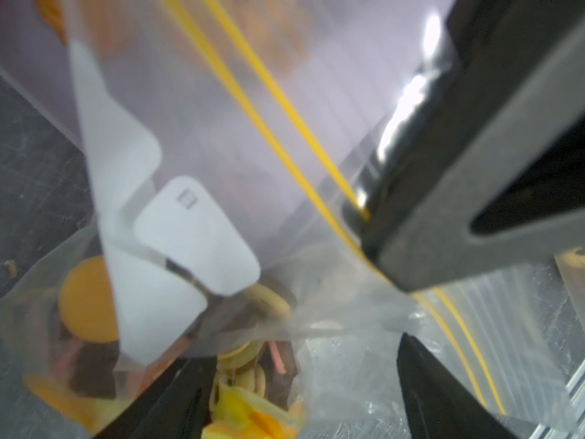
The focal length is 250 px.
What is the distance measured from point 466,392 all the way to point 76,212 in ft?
0.60

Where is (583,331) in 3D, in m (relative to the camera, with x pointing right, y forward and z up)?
(0.273, 0.218, -0.098)

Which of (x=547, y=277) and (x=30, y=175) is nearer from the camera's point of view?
(x=30, y=175)

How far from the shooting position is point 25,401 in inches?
5.45

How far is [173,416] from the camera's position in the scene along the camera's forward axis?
0.238 ft

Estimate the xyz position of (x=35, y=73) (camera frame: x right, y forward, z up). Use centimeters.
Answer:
(-12.7, 12.6, 6.8)

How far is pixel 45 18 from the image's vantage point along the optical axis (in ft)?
0.40

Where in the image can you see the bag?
(217,113)

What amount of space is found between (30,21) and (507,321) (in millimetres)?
360

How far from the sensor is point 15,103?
0.13 metres

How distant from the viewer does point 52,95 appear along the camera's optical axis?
0.422ft

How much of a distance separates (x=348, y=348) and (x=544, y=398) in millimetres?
208

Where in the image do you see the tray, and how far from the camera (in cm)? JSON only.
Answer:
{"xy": [18, 57], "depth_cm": 12.5}

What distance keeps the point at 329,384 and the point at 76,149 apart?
201mm

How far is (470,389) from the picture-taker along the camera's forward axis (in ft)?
0.64

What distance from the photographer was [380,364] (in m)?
0.18

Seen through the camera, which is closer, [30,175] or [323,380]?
[30,175]

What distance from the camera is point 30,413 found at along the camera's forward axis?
0.457 feet

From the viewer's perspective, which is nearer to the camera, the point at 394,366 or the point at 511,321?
the point at 394,366
